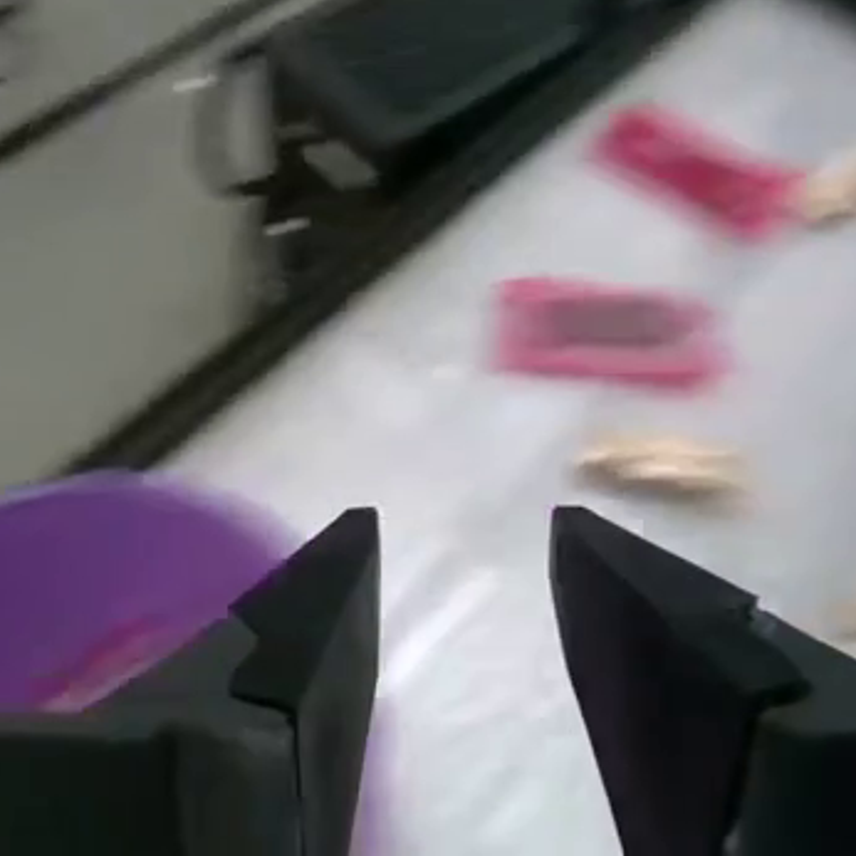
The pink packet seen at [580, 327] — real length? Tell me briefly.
Around 11.4 centimeters long.
